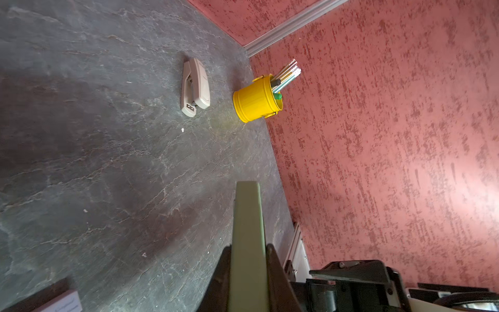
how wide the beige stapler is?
0.052m
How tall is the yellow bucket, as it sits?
0.107m
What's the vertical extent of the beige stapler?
0.045m
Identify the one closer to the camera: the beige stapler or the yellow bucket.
the beige stapler
